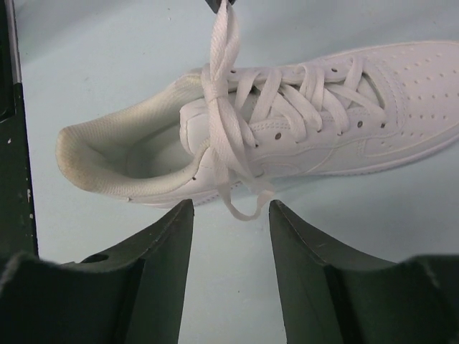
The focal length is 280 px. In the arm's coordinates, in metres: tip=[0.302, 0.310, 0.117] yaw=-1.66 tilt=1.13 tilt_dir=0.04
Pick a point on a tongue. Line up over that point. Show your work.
Tongue: pixel (193, 112)
Going straight down, the gripper lands at: (261, 216)
Offset right in the picture ~ -0.018 m
Offset up in the picture ~ 0.052 m
Picture right, in the arm's axes = (cos(yaw), sin(yaw)) = (cos(-1.66), sin(-1.66)) = (-0.089, -0.996)
Picture up, in the arm's axes = (-sin(yaw), cos(yaw)) = (0.996, -0.089)
Move = offset right * picture right + offset up * picture up = -0.018 * (-0.089, -0.996) + 0.052 * (0.996, -0.089) = (0.053, 0.013) m
Goal = tip + move = (0.302, 0.310) + (0.053, 0.013) = (0.355, 0.323) m
Distance to move = sqrt(0.053**2 + 0.013**2) = 0.055 m
Already lined up (within 0.02 m)? 0.055 >= 0.02, so no
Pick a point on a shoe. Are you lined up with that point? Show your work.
Shoe: pixel (374, 109)
Going straight down, the gripper lands at: (261, 216)
Offset right in the picture ~ 0.081 m
Offset up in the picture ~ 0.053 m
Picture right, in the arm's axes = (cos(yaw), sin(yaw)) = (cos(-1.66), sin(-1.66)) = (-0.089, -0.996)
Picture up, in the arm's axes = (-sin(yaw), cos(yaw)) = (0.996, -0.089)
Move = offset right * picture right + offset up * picture up = 0.081 * (-0.089, -0.996) + 0.053 * (0.996, -0.089) = (0.046, -0.085) m
Goal = tip + move = (0.302, 0.310) + (0.046, -0.085) = (0.348, 0.225) m
Distance to move = sqrt(0.046**2 + (-0.085)**2) = 0.097 m
Lined up (within 0.02 m)? 0.097 >= 0.02, so no
